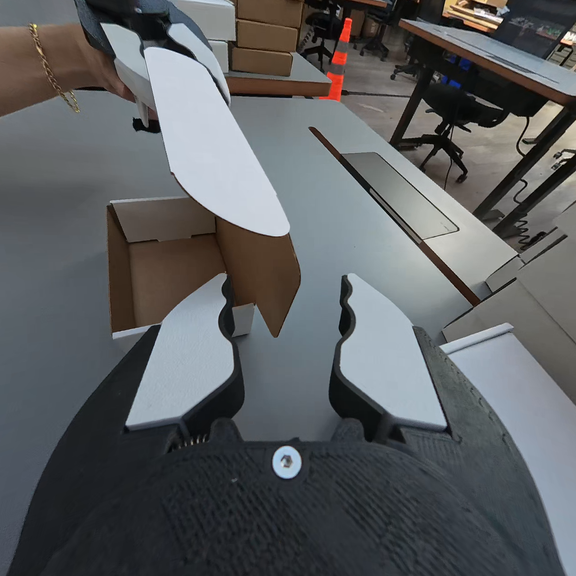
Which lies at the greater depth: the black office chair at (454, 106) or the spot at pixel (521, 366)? The black office chair at (454, 106).
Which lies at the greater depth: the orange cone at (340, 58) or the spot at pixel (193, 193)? The orange cone at (340, 58).
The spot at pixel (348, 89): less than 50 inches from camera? No.
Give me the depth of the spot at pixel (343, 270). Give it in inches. About 12.8 inches.
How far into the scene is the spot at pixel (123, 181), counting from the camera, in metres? About 0.349 metres.
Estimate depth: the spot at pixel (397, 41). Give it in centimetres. About 485.2 centimetres.
